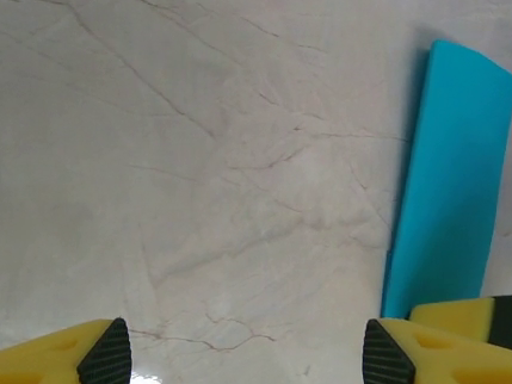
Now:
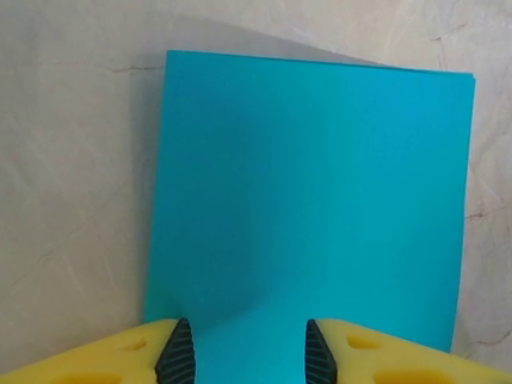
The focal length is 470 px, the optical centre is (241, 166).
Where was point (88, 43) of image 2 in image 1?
[404, 13]
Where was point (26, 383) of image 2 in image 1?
on the gripper
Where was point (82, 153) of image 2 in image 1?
[396, 49]
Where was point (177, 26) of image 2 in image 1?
[424, 17]
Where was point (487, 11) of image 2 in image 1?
[511, 55]
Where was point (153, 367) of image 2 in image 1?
on the gripper
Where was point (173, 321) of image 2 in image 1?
on the gripper
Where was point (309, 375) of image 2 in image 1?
on the gripper
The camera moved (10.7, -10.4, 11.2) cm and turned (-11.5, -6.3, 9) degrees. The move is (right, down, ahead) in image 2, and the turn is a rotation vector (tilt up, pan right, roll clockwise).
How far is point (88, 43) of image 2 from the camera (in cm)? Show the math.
In image 1: (404, 13)
Lens distortion: small
Corrected for the turn = (404, 13) rotated by (11.5, 6.3, -9) degrees = (446, -143)
Disparity in x = 446 - 88 = 358 px
Pixels from centre = 446 - 241 = 205 px
Depth = (focal length * move right - pixels from centre * move ahead) / disparity = (470 * 10.7 - 205 * 11.2) / 358 = (5029 - 2296) / 358 = 2733 / 358 = 7.6 cm
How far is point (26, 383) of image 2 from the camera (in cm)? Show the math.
In image 1: it moves with the camera, so can't triangulate
Estimated depth: about 6.5 cm
